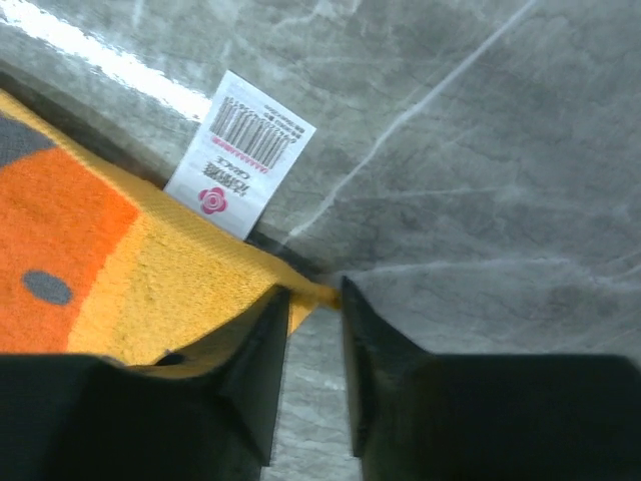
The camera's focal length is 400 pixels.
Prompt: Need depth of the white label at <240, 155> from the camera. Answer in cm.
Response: The distance from the camera to the white label at <240, 155> is 12.4 centimetres.

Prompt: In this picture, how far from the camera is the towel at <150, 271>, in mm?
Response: The z-distance from the camera to the towel at <150, 271> is 153 millimetres.

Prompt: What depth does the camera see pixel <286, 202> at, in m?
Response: Relative to the camera, pixel <286, 202> sits at a depth of 0.132 metres.

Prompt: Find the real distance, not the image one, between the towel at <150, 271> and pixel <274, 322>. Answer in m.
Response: The distance from the towel at <150, 271> to pixel <274, 322> is 0.072 metres.

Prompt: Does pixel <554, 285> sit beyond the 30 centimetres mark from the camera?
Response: nope

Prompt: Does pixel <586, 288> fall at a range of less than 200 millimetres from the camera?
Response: yep

